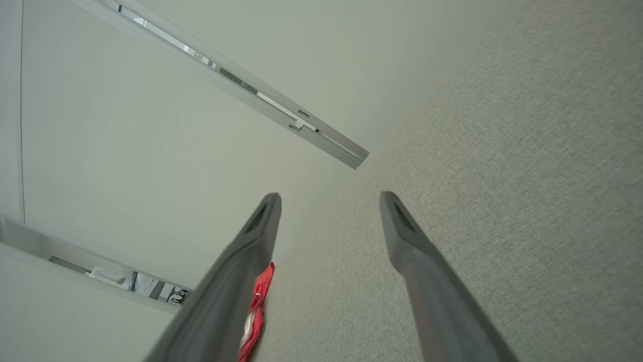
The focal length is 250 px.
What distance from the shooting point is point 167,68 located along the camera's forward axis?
68.6 cm

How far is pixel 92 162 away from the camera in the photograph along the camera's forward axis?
0.85 metres

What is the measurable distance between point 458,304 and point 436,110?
325 millimetres

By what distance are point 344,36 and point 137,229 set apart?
1.06 m

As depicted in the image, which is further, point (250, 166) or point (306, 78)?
point (250, 166)

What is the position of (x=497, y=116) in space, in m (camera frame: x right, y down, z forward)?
(0.170, -0.062, 0.238)

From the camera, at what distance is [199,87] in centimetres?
70.9

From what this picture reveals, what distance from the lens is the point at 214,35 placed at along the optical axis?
63.9 centimetres

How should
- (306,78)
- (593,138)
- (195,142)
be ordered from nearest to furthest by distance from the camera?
(593,138)
(306,78)
(195,142)

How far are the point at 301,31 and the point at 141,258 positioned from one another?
3.763 ft

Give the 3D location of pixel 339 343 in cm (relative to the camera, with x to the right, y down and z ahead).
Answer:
(2.0, 18.3, 27.7)

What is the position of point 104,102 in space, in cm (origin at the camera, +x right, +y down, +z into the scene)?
(-67.3, -23.9, 74.5)

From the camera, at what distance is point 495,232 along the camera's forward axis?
0.19m

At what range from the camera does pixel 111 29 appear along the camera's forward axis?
0.64 meters

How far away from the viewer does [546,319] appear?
14.0 centimetres

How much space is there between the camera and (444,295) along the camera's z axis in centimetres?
6.5

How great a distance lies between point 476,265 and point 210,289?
0.20 metres

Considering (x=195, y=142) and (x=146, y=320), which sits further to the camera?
(x=146, y=320)

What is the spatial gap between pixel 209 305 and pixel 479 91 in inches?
12.86

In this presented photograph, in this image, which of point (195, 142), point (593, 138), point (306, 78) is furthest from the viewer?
point (195, 142)

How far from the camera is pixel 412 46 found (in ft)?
2.07

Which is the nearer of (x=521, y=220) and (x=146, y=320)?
(x=521, y=220)

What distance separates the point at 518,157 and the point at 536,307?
0.373 ft
